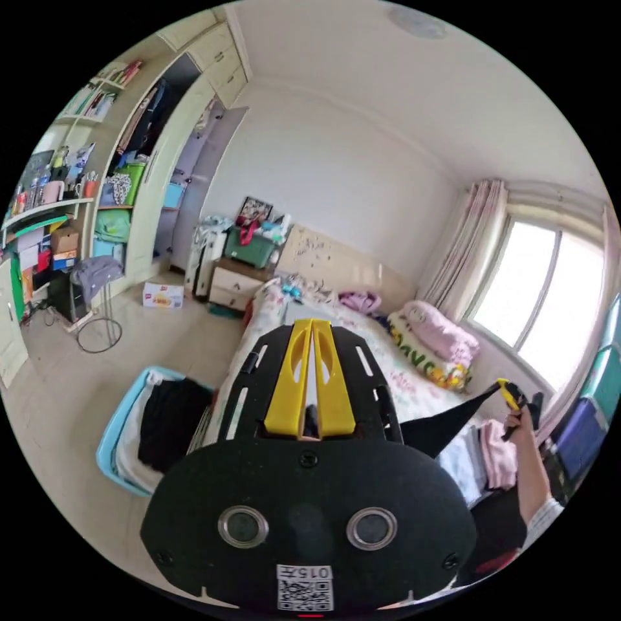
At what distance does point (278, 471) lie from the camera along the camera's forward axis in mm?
41

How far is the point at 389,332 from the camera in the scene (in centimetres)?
208.3

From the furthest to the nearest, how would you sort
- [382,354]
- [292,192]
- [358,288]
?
1. [358,288]
2. [292,192]
3. [382,354]

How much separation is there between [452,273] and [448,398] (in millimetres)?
1689

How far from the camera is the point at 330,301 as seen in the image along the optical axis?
211.4 centimetres

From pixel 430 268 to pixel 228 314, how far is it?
9.812 ft

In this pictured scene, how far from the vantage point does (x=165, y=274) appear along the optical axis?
2.110 m

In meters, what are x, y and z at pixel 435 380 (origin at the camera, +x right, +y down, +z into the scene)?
(1.102, 0.584, 1.364)

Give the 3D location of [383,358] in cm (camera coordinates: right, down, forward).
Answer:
(57.8, 35.2, 141.2)

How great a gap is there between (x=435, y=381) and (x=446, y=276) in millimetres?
1562

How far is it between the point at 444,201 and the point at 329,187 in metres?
1.937

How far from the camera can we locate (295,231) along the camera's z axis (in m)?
2.170

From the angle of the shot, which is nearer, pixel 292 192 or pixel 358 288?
pixel 292 192

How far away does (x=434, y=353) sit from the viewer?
146.0cm

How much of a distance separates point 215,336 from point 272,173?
207.4cm

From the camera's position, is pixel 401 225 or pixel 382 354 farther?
pixel 401 225

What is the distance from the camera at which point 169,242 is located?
2.051 metres

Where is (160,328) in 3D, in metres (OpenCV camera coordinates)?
(-1.386, 0.115, 1.289)

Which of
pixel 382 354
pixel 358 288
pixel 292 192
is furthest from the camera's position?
pixel 358 288

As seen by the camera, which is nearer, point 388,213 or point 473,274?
point 473,274

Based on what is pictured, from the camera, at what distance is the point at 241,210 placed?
6.562 feet

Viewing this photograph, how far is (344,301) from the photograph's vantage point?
91.80 inches

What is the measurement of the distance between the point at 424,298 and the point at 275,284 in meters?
2.138
